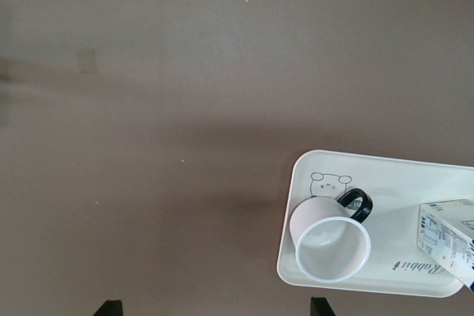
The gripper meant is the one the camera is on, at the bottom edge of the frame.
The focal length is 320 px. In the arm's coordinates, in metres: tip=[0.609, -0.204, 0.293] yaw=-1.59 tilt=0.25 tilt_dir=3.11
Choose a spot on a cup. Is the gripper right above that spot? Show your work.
Cup: at (332, 242)
Where the gripper would land: (231, 158)
Error right in the picture ≈ 0.152 m
Error up in the picture ≈ -0.133 m
Picture right, in the arm's axes = (cos(yaw), sin(yaw)) = (cos(-1.59), sin(-1.59)) = (-0.019, -1.000)
Picture up, in the arm's axes = (-sin(yaw), cos(yaw)) = (1.000, -0.019)
Move = error right * picture right + error up * picture up = 0.152 * (-0.019, -1.000) + (-0.133) * (1.000, -0.019) = (-0.136, -0.149) m
Goal = tip + move = (0.609, -0.204) + (-0.136, -0.149) = (0.473, -0.353) m
Distance to move = sqrt((-0.136)^2 + (-0.149)^2) = 0.202 m
Lined up (within 0.02 m)? 0.202 >= 0.02, so no
